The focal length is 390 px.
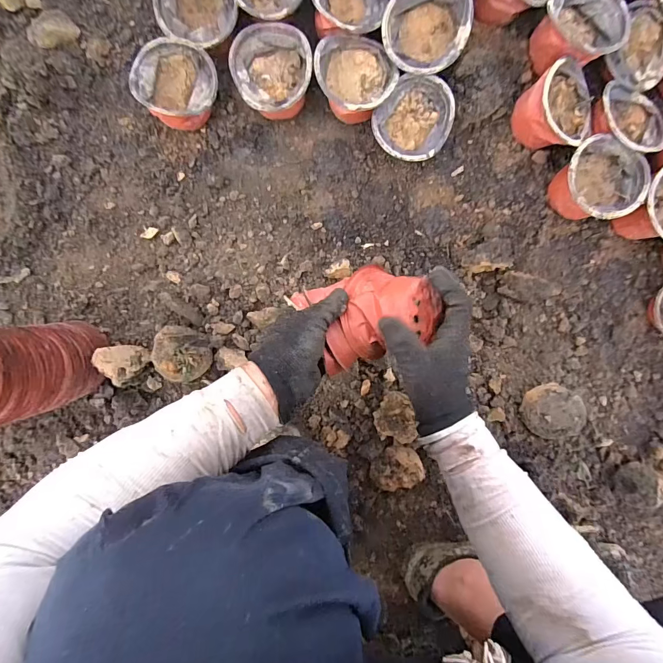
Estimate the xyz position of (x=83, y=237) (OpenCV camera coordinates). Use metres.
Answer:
(-0.335, -0.127, 0.520)

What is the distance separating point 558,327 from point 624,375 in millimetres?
125

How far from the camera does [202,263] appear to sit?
51.0 centimetres

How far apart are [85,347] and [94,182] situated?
22.1cm

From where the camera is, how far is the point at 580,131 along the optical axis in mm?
481

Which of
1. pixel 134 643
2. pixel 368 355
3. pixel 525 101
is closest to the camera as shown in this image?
pixel 134 643

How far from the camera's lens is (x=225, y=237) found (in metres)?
0.515

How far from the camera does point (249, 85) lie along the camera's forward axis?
46.6 centimetres

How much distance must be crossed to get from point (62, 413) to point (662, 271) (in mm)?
877

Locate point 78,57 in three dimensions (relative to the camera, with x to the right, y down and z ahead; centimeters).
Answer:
(-31.1, -33.7, 47.3)

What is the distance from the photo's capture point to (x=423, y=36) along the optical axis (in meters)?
0.474

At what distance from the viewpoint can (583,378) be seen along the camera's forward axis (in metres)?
0.563

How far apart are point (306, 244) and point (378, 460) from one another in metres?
0.312

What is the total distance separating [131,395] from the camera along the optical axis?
51.3cm

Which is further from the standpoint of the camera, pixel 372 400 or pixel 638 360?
pixel 638 360

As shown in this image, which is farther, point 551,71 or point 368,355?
point 551,71

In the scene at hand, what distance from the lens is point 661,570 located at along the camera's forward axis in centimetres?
61.1

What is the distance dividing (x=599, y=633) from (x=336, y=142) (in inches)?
22.03

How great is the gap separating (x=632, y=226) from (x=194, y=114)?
1.956 ft

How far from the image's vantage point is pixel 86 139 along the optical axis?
0.504 metres

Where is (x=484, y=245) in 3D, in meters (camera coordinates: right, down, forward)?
(0.206, -0.116, 0.517)

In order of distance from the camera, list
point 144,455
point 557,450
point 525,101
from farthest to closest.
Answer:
1. point 557,450
2. point 525,101
3. point 144,455

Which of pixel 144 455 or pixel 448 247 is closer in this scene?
pixel 144 455
